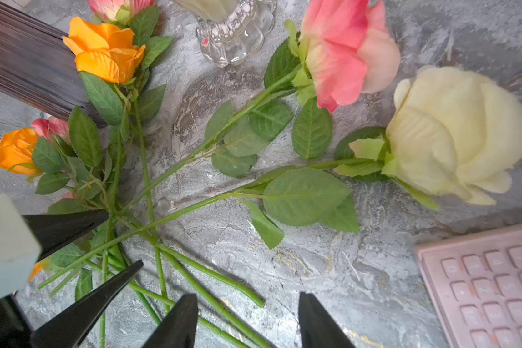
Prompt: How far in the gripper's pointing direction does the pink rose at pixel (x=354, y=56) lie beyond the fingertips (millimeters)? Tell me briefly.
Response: About 92mm.

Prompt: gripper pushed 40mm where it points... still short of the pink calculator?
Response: No.

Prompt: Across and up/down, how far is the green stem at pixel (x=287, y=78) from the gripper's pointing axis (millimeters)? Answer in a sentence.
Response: To line the gripper up with the green stem at pixel (x=287, y=78) in its own frame, it should move 31mm to the right and 83mm up.

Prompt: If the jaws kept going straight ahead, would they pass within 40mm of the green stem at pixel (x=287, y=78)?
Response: No.

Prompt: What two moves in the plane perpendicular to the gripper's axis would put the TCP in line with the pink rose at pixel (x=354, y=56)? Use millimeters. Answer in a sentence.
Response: The sideways and vertical offset from the gripper's axis to the pink rose at pixel (x=354, y=56) is 66mm to the right and 96mm up.

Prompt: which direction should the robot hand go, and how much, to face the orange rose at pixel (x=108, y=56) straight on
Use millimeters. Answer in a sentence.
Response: Move 149mm to the left and 102mm up to align with the orange rose at pixel (x=108, y=56).

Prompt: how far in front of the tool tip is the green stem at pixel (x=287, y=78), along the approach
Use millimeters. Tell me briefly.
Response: Looks like 134mm.

